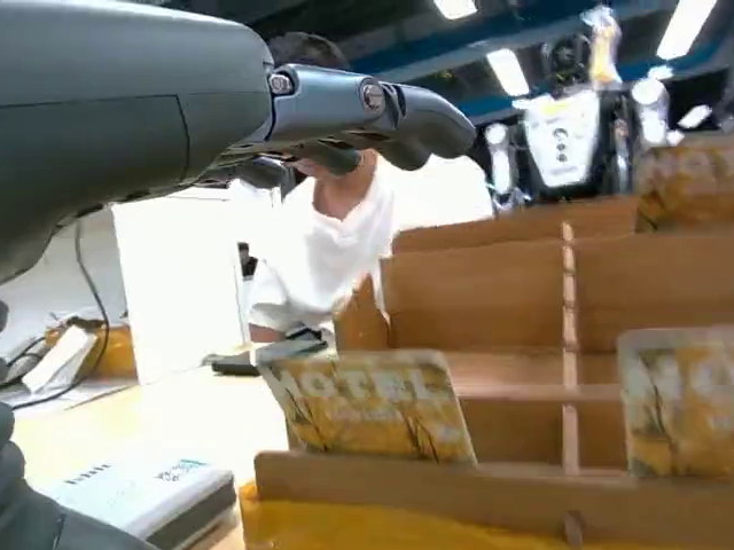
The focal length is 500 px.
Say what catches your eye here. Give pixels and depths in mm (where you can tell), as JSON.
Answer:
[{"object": "grey sensor", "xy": [150, 496]}, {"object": "box", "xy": [492, 288], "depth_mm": 243}]

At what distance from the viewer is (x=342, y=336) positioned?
225 millimetres

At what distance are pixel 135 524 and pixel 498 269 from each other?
194 millimetres

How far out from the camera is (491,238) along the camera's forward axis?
26.2cm

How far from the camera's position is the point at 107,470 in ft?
0.817

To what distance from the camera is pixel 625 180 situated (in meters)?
1.914

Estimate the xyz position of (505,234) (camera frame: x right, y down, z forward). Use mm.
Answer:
(70, -21, 259)

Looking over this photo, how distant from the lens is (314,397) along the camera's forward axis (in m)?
0.138

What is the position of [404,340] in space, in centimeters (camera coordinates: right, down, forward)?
(1.9, 3.5, 26.8)

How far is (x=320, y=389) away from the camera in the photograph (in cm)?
13.6

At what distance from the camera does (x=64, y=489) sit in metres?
0.232

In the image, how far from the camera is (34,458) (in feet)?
1.181

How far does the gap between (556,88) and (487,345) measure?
2.074 metres
